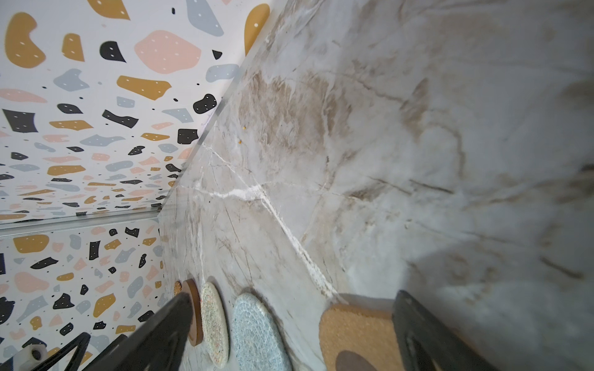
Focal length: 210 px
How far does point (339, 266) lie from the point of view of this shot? 12.9cm
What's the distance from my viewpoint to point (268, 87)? 18.0cm
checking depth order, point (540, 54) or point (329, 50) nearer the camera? point (540, 54)
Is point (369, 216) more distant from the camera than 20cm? no
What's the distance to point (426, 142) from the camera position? 9.0cm
